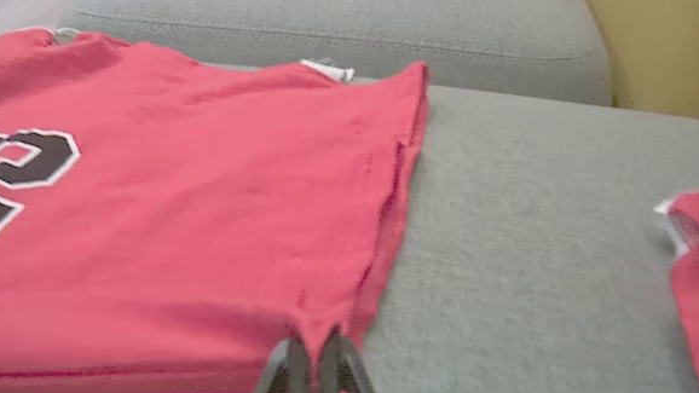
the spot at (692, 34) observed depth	52.7 cm
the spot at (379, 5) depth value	58.6 cm
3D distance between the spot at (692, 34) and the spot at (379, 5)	26.1 cm
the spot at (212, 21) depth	57.6 cm
